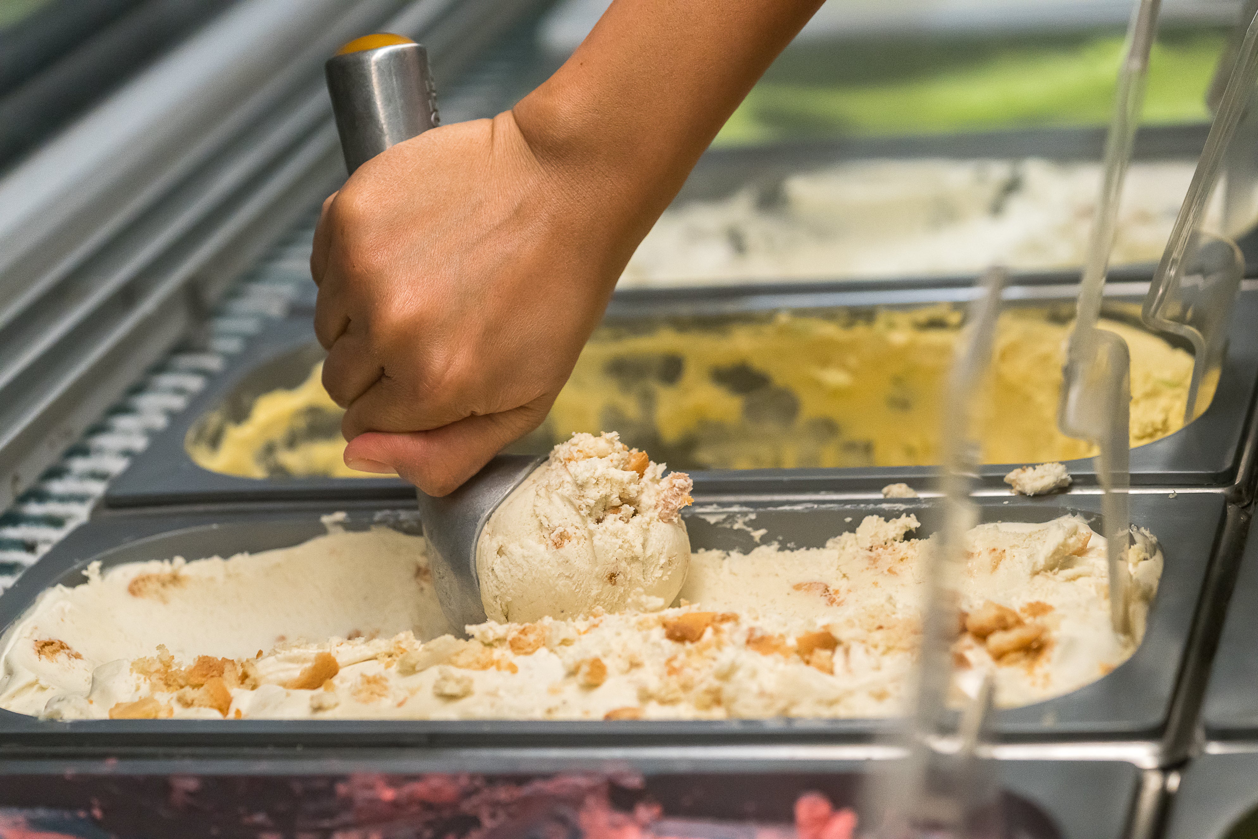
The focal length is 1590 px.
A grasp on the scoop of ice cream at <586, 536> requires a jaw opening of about 0.061 m.
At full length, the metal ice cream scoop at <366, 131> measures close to 0.159 m.
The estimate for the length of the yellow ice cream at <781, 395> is 0.359 m.
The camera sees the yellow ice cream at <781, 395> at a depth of 0.574 m.
